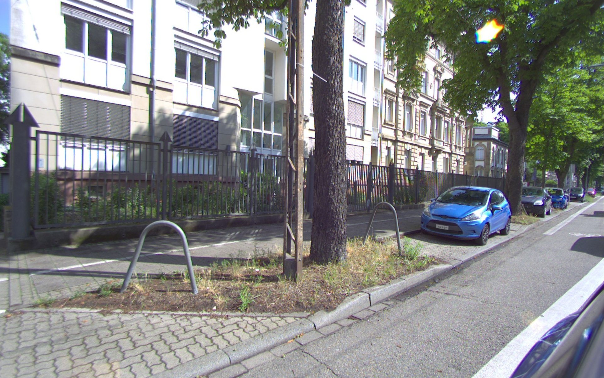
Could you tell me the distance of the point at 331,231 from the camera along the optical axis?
8.09m

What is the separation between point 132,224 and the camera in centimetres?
664

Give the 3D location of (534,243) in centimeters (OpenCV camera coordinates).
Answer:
(651, 152, 859)

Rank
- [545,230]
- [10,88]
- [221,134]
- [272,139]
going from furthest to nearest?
[272,139] > [221,134] > [545,230] > [10,88]

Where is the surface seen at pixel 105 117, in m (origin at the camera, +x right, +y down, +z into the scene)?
(-7.04, -2.39, 11.42)

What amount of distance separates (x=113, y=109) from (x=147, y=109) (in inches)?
47.0

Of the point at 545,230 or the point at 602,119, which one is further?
the point at 602,119

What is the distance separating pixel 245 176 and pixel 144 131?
6040 millimetres

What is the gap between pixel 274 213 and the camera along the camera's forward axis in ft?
31.6

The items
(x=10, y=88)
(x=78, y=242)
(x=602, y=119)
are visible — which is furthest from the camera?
(x=602, y=119)

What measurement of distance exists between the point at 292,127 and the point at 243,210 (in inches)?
193

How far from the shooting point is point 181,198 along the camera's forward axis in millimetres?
7901

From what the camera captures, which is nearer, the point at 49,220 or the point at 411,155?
the point at 49,220

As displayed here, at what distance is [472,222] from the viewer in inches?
313

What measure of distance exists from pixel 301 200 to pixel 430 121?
30269mm

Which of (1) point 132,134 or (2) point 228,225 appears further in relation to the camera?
(1) point 132,134

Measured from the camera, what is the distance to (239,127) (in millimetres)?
15898

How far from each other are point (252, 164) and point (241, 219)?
59.3 inches

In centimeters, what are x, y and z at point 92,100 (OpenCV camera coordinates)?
(-734, -291, 1112)

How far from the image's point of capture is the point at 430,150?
101 feet

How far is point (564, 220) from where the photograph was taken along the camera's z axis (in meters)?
14.3

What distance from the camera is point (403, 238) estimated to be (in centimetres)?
822

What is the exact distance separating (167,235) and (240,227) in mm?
1883
